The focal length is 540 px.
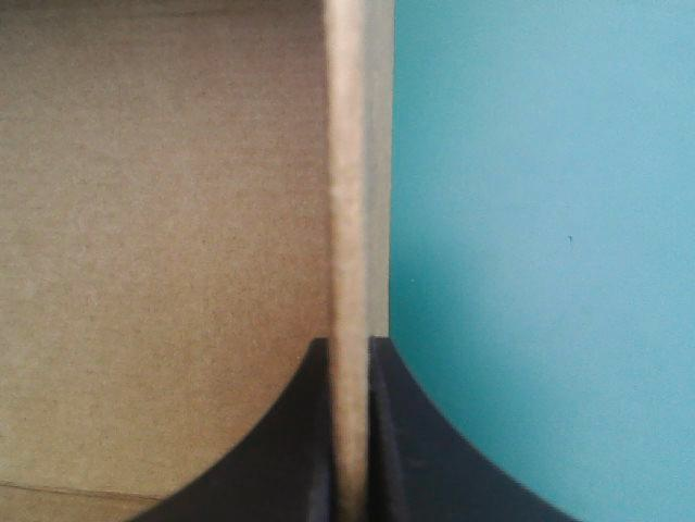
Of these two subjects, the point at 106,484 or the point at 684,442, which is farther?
the point at 684,442

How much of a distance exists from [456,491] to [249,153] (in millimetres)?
120

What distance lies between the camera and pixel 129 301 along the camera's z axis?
175 mm

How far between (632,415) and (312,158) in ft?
0.808

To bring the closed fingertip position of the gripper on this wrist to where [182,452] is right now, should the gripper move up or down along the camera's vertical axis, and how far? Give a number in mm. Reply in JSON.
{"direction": "down", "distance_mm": 41}

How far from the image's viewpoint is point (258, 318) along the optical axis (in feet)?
0.563

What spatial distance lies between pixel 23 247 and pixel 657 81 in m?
0.347

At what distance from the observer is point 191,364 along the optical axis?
17.6 cm

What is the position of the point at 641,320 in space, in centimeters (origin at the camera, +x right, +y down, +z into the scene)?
(16.6, 4.8, 30.5)

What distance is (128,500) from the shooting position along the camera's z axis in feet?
0.610

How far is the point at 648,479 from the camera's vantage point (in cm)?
28.8

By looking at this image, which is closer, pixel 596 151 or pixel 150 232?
pixel 150 232

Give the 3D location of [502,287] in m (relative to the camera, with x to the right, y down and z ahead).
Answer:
(0.095, 0.032, 0.327)

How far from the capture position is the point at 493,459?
0.308 metres

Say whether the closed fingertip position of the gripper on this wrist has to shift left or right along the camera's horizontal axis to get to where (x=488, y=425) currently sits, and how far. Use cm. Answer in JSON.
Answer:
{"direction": "right", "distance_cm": 8.1}

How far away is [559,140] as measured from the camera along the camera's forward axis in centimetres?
33.7

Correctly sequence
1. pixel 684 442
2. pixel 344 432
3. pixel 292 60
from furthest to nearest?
pixel 684 442, pixel 292 60, pixel 344 432

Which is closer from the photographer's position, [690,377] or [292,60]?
[292,60]

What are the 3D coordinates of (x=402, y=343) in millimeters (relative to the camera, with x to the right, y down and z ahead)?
(35, 67, 335)

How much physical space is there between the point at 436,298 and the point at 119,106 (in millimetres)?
226

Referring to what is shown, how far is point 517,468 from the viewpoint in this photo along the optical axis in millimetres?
304

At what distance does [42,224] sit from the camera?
174mm

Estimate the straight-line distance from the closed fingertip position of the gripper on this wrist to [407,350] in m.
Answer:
0.217

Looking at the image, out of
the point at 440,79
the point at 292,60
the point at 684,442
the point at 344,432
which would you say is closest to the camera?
the point at 344,432

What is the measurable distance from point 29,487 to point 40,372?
45 mm

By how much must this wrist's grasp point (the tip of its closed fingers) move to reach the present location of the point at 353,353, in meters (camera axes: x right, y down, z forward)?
(0.000, -0.014, -0.041)

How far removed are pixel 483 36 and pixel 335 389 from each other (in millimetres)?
332
